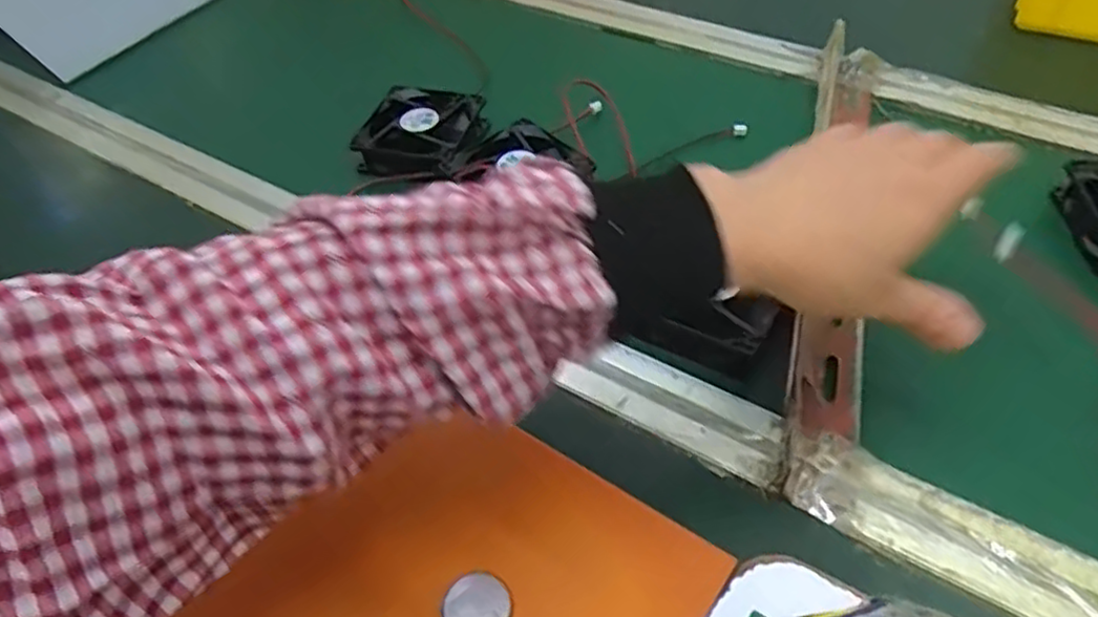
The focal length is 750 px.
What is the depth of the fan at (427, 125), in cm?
56.1
